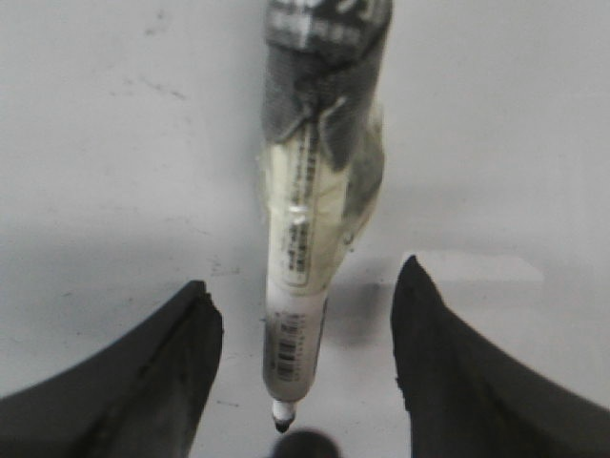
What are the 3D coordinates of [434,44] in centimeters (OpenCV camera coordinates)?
(2.8, -3.5, 10.1)

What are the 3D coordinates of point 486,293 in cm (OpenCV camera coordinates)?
(5.2, 2.4, 13.5)

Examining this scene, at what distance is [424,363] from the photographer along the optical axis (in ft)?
0.333

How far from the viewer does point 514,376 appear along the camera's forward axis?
78 mm

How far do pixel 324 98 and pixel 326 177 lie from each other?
0.60 inches

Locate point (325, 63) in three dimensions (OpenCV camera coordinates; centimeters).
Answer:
(0.3, -2.3, 7.5)

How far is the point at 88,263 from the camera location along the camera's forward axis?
0.133 metres

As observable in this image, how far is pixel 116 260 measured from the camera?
5.19 inches

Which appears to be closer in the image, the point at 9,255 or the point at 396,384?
the point at 9,255

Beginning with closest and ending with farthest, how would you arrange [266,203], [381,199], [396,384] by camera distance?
[266,203] → [381,199] → [396,384]

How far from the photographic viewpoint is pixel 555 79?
0.103m

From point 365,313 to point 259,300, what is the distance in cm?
3.2

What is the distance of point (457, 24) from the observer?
9.9 cm

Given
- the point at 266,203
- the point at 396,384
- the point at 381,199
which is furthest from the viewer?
the point at 396,384

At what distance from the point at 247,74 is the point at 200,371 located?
0.223 feet

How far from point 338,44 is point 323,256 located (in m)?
0.044

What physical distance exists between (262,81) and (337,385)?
0.335 ft

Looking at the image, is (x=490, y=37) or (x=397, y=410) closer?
(x=490, y=37)

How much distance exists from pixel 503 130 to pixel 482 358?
54mm

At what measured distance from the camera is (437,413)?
0.308 feet

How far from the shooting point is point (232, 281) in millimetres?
135

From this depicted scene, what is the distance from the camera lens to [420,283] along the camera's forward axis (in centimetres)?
11.0

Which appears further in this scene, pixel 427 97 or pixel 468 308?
pixel 468 308
